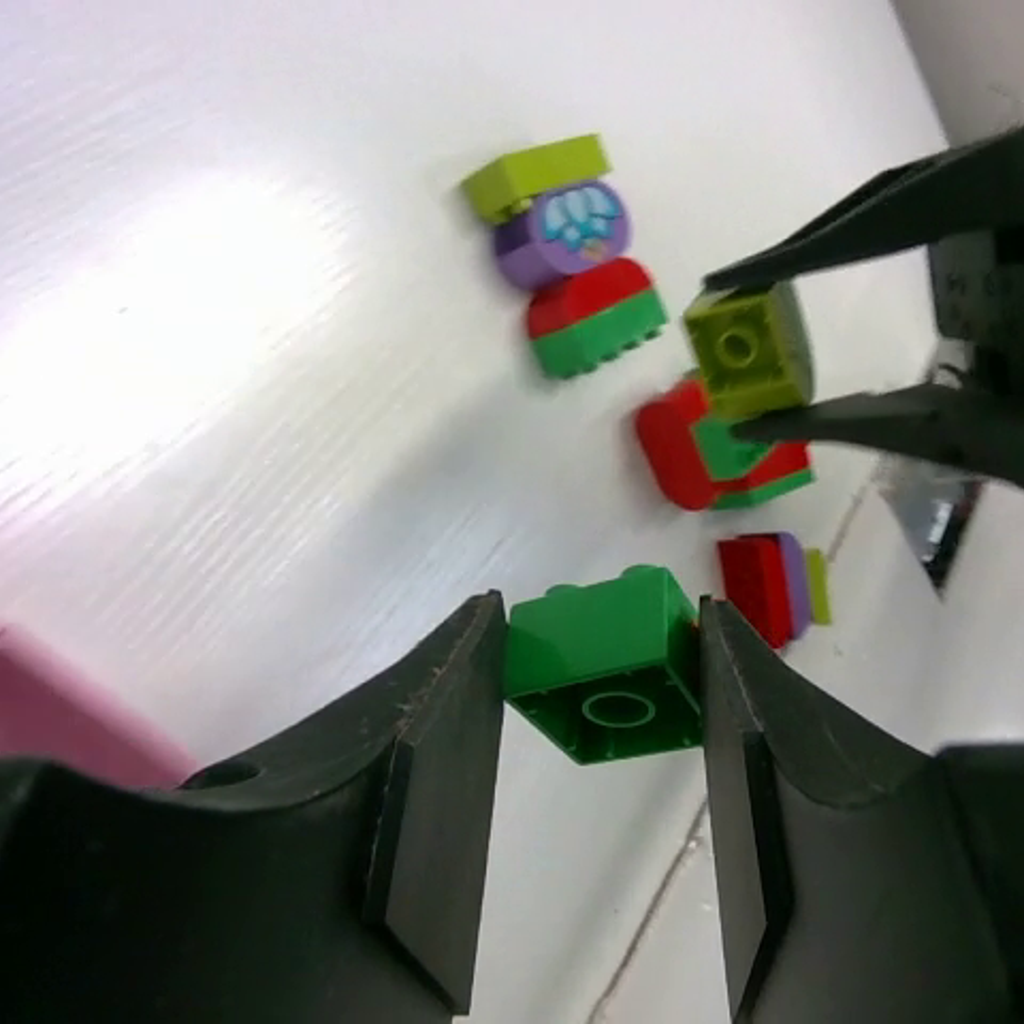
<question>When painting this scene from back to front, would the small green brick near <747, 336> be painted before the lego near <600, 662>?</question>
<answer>Yes.</answer>
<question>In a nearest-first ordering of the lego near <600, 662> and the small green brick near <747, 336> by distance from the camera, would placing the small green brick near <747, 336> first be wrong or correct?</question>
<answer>Wrong.</answer>
